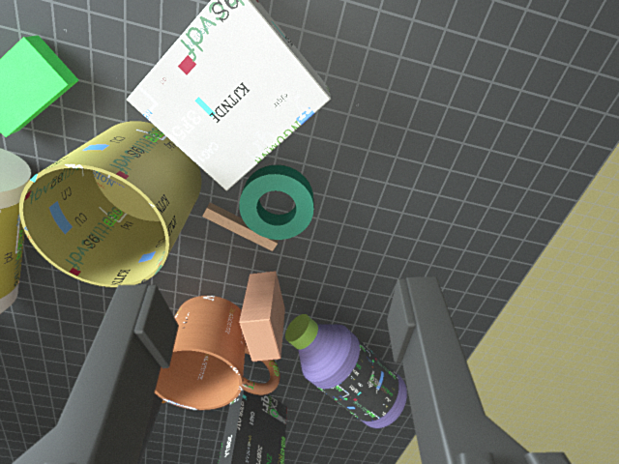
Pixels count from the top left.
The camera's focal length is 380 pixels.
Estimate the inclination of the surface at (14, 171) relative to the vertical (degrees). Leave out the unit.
0
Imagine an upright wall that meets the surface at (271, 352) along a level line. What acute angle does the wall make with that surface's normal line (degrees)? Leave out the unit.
0
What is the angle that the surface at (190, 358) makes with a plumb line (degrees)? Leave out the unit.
5
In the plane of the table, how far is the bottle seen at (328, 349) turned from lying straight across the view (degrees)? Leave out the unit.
50
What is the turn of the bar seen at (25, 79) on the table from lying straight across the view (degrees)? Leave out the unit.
32
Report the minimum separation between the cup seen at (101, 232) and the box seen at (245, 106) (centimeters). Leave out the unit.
1.0
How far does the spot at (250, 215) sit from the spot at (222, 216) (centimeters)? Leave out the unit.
2.7
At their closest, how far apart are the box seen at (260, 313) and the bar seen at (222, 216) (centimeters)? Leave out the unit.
3.0
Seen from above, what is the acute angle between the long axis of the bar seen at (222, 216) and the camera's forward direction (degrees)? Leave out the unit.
59
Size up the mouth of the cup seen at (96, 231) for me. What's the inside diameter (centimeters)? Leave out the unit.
8.5
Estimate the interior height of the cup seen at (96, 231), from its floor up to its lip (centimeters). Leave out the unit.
8.3
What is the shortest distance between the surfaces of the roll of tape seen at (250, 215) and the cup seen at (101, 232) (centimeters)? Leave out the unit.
3.4
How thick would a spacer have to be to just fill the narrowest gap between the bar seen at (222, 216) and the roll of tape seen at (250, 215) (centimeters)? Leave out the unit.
0.4
